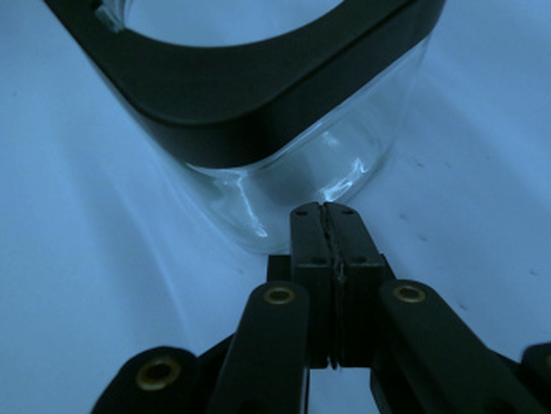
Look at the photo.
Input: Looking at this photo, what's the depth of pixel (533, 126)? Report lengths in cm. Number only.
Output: 14.7
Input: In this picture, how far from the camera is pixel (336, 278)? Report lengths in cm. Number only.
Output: 7.7
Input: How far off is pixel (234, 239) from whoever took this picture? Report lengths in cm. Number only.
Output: 14.2
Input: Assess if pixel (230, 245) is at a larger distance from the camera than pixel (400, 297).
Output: yes
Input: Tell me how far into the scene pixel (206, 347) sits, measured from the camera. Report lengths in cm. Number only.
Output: 12.9
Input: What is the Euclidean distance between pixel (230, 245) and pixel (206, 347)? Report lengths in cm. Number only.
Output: 3.6
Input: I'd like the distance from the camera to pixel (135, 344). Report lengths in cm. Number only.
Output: 13.2
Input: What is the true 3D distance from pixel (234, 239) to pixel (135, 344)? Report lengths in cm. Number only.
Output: 5.0
